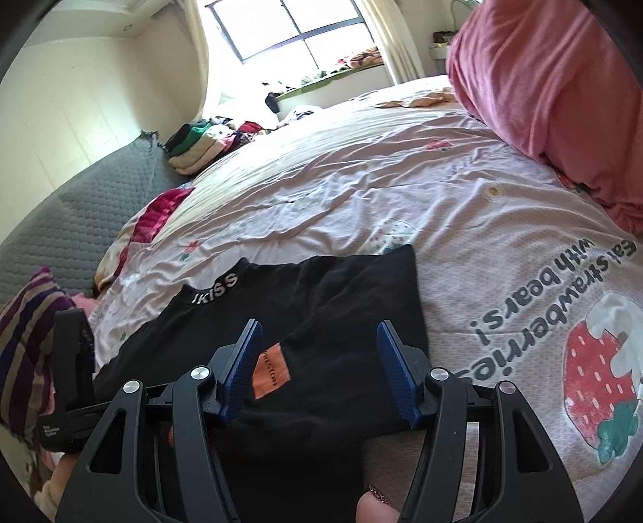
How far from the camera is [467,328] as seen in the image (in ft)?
0.53

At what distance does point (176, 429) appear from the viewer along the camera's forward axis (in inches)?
1.85

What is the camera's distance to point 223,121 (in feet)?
5.82

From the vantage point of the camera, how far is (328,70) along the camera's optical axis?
7.118ft

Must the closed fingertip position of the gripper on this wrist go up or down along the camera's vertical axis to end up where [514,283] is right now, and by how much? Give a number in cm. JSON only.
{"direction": "up", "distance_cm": 2.1}

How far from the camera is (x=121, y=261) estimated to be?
0.75m

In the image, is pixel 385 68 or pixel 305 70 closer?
pixel 385 68

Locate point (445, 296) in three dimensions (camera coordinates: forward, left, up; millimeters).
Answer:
(191, -108, -28)

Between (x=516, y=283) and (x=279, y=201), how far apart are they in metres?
0.44

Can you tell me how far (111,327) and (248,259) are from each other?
47.9cm

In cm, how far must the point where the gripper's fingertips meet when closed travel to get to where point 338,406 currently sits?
7.0

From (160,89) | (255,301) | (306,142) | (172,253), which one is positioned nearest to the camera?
(255,301)

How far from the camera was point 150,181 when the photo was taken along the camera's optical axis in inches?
53.30

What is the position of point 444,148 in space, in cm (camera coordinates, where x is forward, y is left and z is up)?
(37.5, -22.9, 21.2)

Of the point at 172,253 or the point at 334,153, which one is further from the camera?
the point at 172,253

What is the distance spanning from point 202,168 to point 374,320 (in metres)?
1.96

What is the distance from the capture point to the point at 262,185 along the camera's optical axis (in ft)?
1.95

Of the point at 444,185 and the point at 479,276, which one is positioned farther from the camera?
the point at 444,185

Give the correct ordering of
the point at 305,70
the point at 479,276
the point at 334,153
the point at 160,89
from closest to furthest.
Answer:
1. the point at 479,276
2. the point at 334,153
3. the point at 160,89
4. the point at 305,70

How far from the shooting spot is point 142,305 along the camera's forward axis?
45.5 cm

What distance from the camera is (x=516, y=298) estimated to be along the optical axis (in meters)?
0.15

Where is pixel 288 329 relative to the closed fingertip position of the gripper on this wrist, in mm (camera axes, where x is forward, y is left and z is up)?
(106, 32, -28)

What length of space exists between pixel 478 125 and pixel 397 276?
1.429ft

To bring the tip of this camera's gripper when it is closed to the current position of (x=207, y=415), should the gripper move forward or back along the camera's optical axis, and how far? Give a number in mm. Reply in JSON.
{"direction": "back", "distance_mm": 70}

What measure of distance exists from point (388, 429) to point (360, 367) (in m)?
0.05

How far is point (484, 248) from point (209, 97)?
2597mm

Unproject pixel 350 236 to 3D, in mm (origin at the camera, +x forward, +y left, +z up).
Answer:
(301, -38, 34)
